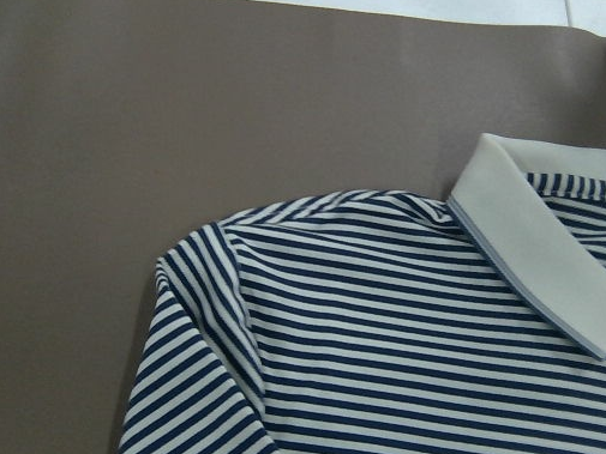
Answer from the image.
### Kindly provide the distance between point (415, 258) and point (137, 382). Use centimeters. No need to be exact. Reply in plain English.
The estimated distance from point (137, 382) to point (415, 258) is 13 centimeters.

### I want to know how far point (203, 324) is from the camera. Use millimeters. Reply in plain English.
The range from the camera to point (203, 324) is 236 millimeters.

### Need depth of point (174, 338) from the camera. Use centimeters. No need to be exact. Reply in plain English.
In camera coordinates, point (174, 338) has a depth of 23 centimeters.

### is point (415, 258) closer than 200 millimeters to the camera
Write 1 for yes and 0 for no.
0

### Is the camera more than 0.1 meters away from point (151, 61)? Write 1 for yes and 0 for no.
1

